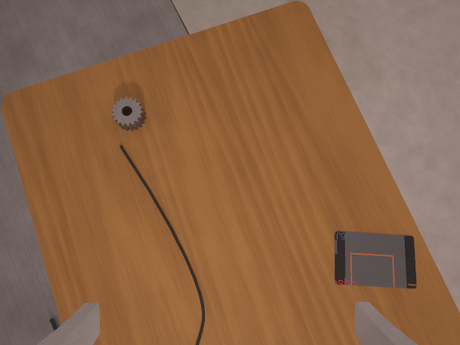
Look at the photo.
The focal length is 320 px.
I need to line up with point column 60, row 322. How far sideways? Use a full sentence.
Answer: The lateral offset of point column 60, row 322 from the gripper fingertips is 0.165m to the left.
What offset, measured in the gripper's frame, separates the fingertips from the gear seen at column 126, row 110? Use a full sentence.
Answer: To touch the gear seen at column 126, row 110, the robot must shift its gripper 0.111m to the left, 0.104m up and 0.237m forward.
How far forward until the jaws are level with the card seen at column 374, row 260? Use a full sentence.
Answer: For the fingertips to be even with the card seen at column 374, row 260, the arm must advance 0.208m.
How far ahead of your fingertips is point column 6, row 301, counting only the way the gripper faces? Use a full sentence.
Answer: Along the gripper's pointing direction, point column 6, row 301 lies ahead of the fingertips by 0.187m.
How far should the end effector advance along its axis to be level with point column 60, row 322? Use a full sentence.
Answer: The forward offset of point column 60, row 322 from the gripper's fingertips along the approach axis is 0.183m.
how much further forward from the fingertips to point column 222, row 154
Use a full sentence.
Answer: To be level with point column 222, row 154, the gripper must still advance 0.237m.
